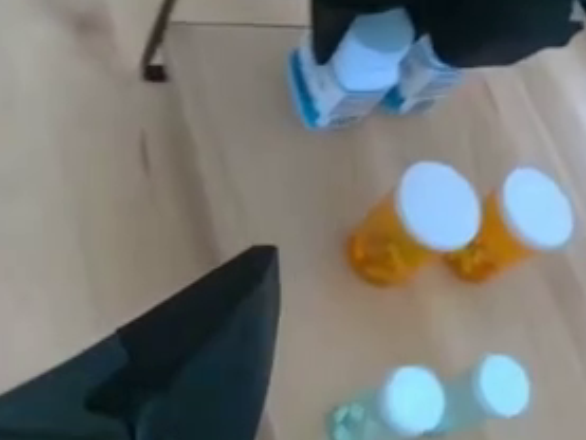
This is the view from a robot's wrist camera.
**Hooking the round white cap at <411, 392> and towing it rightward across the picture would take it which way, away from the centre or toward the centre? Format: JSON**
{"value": "away from the centre"}

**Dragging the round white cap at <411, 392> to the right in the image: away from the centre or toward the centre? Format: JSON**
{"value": "away from the centre"}

